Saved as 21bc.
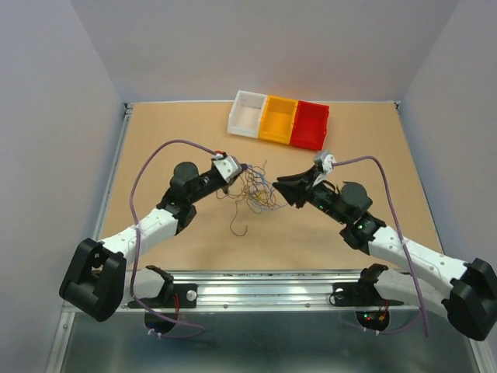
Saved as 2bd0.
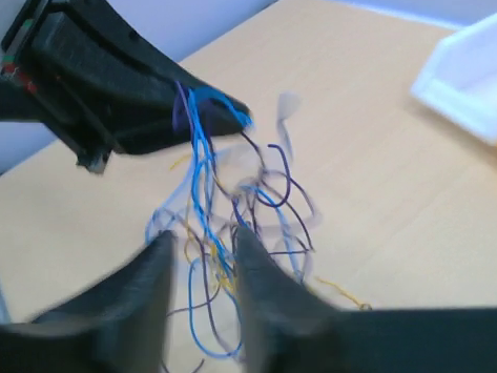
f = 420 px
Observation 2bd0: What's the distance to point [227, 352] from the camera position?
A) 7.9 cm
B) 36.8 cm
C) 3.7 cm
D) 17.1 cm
B
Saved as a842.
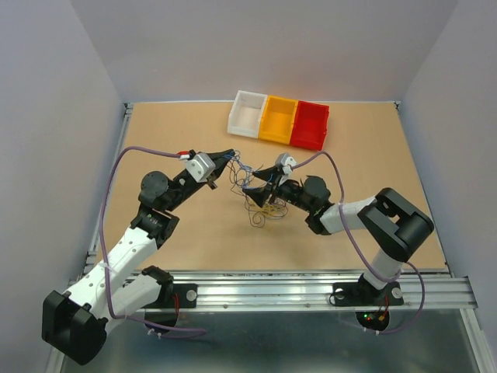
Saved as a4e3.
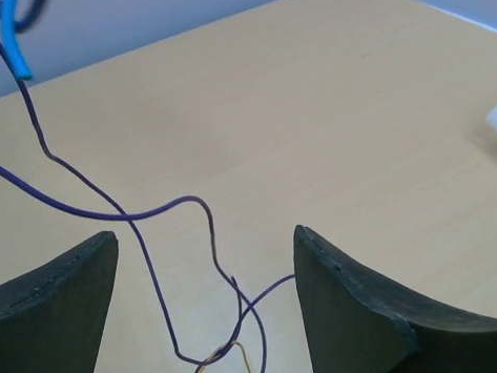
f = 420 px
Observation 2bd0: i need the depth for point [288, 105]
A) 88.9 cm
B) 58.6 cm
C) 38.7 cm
B
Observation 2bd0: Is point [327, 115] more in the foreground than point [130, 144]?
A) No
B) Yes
A
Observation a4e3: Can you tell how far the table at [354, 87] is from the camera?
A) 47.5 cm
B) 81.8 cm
A
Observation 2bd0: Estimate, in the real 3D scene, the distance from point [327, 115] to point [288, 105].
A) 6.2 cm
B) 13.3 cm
A
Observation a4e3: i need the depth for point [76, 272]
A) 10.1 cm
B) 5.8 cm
A
